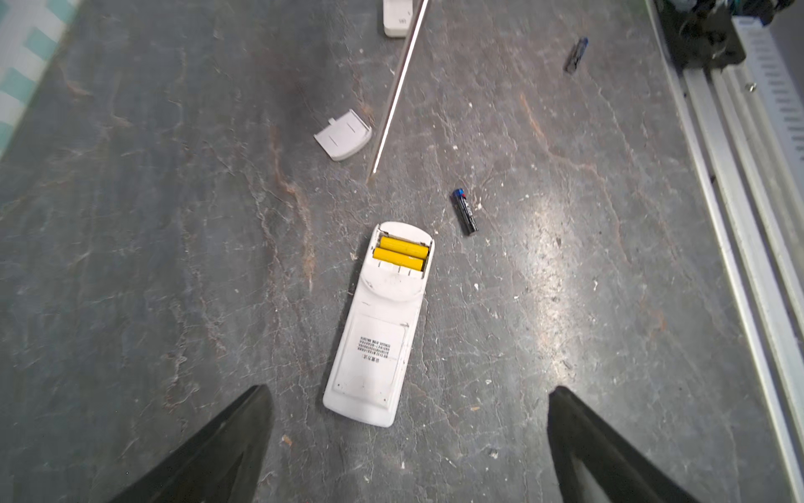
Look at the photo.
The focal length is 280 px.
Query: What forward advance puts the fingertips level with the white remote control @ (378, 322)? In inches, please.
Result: 4.4 inches
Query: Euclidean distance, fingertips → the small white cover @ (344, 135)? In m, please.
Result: 0.257 metres
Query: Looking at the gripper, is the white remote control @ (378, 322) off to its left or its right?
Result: left
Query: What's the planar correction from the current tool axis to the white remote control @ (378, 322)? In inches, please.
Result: 0.8 inches left / 2.6 inches down
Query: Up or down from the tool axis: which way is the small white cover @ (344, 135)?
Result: up
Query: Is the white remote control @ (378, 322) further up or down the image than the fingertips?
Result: up
